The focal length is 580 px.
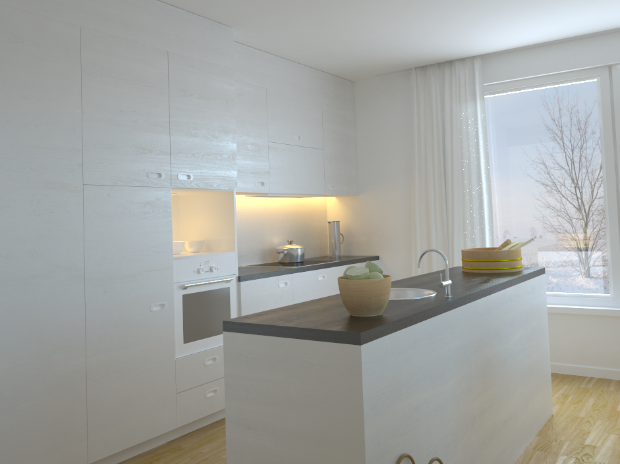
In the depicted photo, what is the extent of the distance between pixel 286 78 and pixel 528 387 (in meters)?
3.02

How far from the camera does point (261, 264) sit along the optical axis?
5.03 m

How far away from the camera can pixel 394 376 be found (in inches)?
81.3

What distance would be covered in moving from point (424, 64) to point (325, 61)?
94cm

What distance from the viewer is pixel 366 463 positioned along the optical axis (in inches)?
74.4

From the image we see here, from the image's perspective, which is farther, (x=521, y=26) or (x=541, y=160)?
(x=541, y=160)

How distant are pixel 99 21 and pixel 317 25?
1.54 metres

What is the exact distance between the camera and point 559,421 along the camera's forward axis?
12.2 ft

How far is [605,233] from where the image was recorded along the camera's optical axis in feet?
15.2

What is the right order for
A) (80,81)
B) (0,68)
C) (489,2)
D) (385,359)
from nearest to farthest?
(385,359), (0,68), (80,81), (489,2)

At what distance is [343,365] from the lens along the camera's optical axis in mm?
1923

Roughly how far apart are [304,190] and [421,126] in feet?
4.17

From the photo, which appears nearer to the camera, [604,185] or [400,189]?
[604,185]

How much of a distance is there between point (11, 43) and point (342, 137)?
331cm

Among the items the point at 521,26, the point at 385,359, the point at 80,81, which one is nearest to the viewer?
the point at 385,359

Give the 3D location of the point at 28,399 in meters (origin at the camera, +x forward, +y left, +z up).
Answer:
(2.86, 1.34, -0.80)

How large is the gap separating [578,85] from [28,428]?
452 centimetres

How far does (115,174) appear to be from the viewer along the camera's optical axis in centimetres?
326

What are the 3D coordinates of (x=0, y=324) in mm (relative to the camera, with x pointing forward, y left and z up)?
(2753, 1424, -426)

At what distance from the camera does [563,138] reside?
15.6ft

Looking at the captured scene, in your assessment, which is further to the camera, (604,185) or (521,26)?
(604,185)

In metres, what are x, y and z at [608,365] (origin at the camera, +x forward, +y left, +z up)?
(4.58, -2.33, -1.04)

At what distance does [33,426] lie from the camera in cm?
289
